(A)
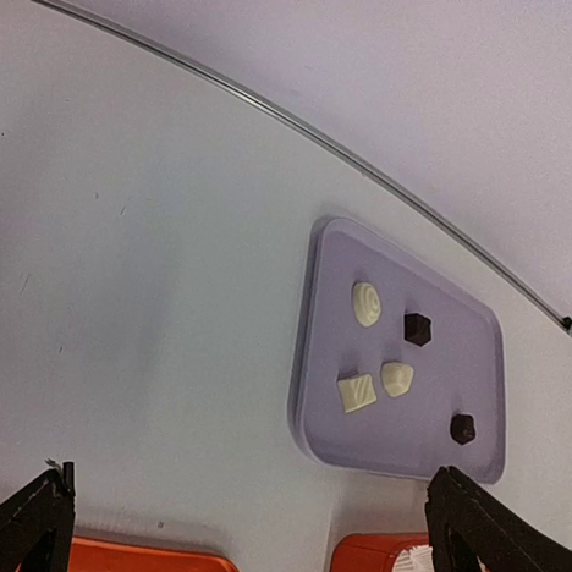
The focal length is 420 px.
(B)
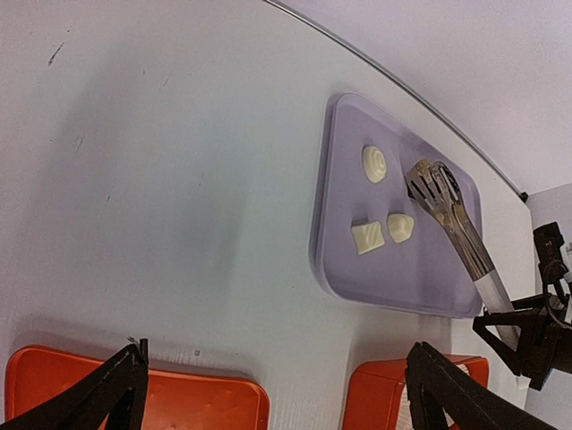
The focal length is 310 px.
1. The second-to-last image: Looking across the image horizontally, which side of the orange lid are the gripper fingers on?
right
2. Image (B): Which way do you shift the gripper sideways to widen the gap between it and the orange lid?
right
